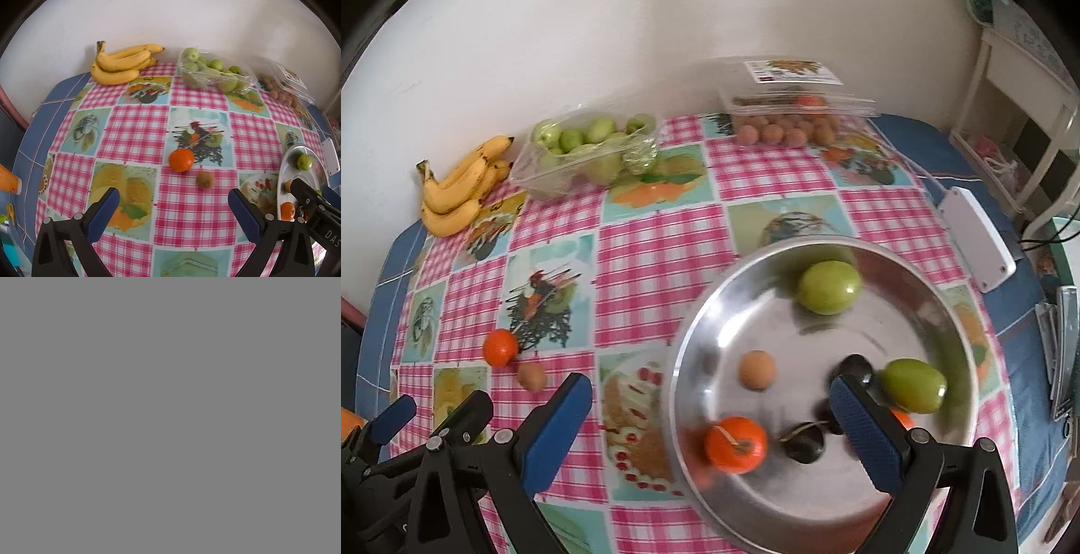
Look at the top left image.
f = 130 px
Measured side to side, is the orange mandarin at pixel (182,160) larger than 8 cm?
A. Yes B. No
B.
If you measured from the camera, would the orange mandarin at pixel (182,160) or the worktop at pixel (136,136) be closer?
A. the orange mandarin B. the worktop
A.
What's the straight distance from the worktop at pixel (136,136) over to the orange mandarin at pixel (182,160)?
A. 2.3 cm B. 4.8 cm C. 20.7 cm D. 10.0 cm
D.
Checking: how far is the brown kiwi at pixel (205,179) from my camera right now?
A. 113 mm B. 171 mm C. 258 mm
B.
